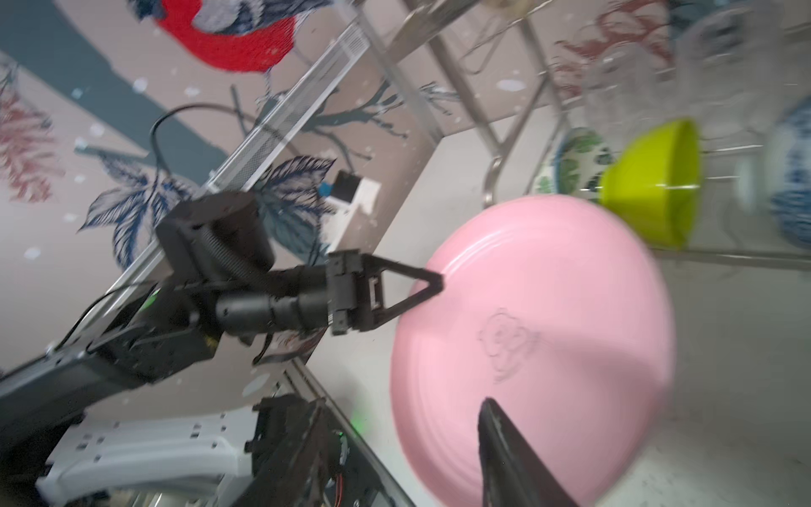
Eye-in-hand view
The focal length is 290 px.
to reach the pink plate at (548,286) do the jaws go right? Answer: Yes.
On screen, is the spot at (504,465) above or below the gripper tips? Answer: The spot at (504,465) appears below the gripper tips in the frame.
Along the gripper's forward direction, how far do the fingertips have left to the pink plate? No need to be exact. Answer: Close to 10 centimeters.
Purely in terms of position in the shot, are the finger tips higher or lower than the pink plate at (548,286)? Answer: In the shot, the finger tips appear lower than the pink plate at (548,286).
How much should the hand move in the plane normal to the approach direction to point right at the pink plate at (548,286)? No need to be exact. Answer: You'd move 10 centimeters right and 2 centimeters down.
